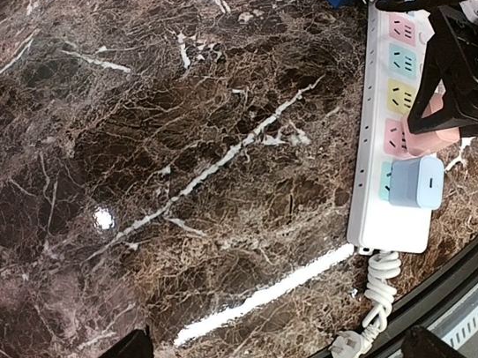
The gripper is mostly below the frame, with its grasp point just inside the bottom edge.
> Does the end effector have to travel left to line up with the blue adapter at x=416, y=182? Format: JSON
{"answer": false}
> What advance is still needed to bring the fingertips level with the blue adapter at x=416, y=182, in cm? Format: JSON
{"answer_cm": 14.3}
